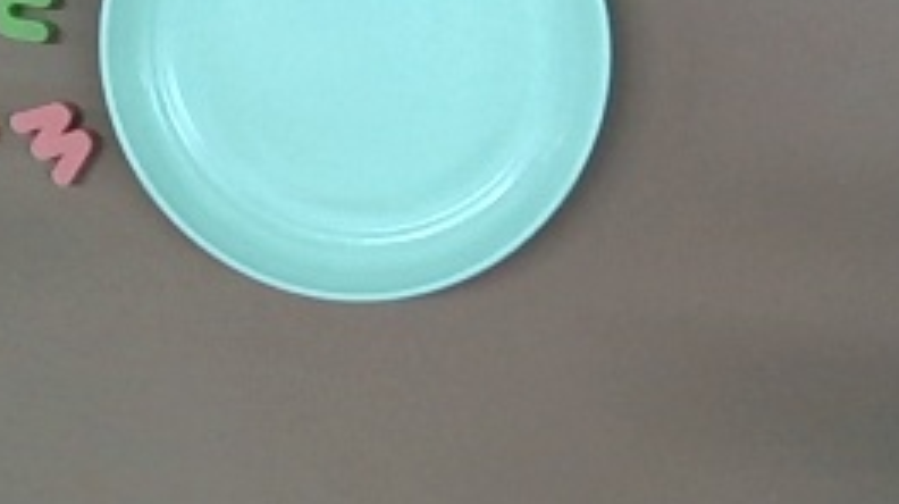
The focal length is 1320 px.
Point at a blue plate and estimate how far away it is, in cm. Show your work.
Position in the image: (355, 15)
Endpoints: (103, 47), (607, 47)
Size in pixels = 607 − 103 = 504 px
Actual size ≈ 19.7 cm
Distance = focal length × actual size / size in pixels = 1320 × 19.7 / 504 = 51.6 cm
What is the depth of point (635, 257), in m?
0.545
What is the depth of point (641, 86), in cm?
53.2
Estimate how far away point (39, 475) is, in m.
0.580
